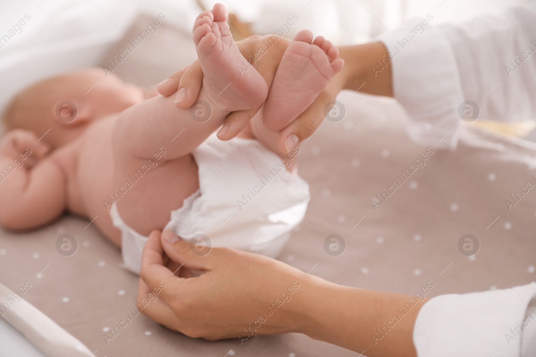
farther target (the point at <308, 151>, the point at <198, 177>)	point at <308, 151>
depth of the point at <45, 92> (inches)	25.3
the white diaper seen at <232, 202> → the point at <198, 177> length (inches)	1.5
